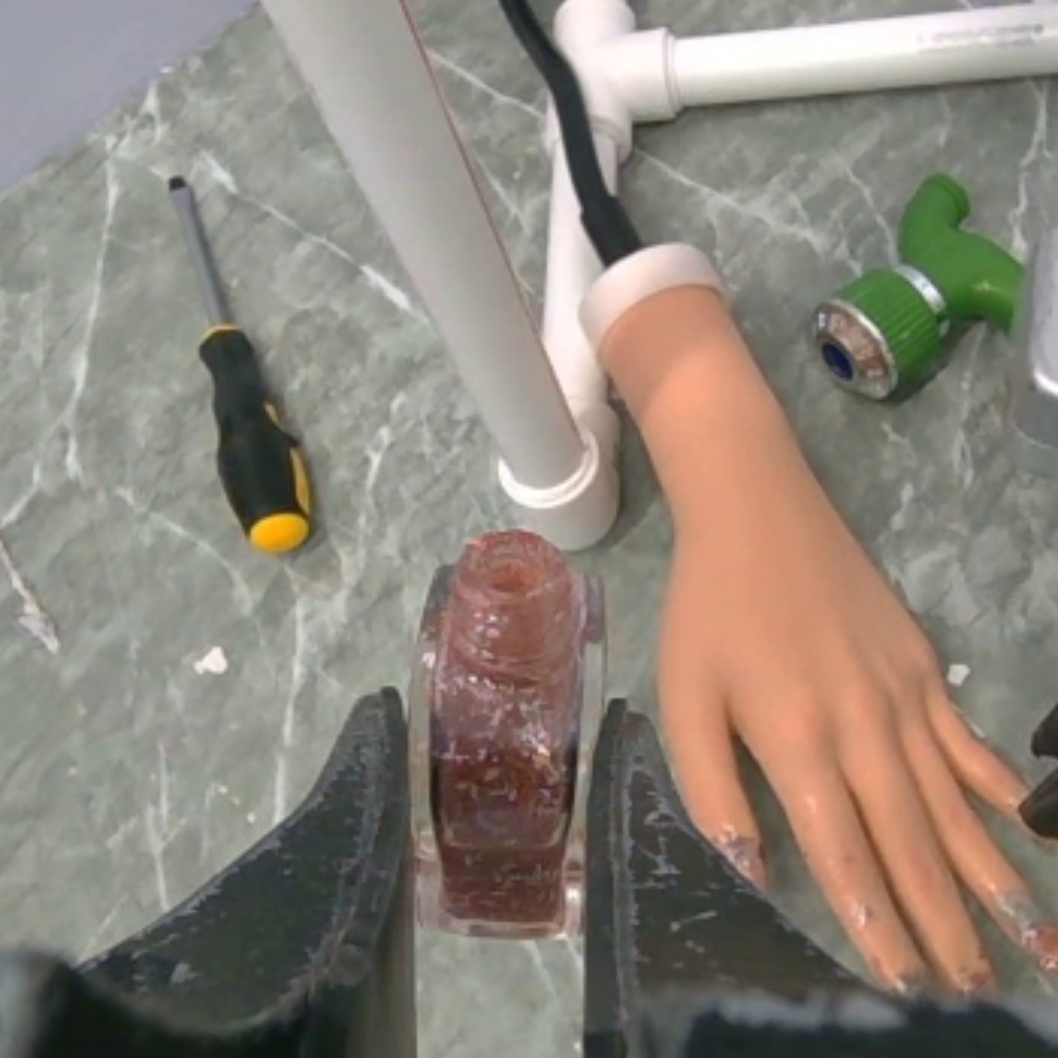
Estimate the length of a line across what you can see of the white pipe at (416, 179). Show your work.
Actual size ≈ 2.4 cm
Opposite edges: (369, 203), (466, 155)
Size in the image = √((466 - 369)² + (203 - 155)²) = 108 px
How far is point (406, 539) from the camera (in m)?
0.48
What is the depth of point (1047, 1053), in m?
0.03
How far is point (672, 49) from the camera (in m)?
0.50
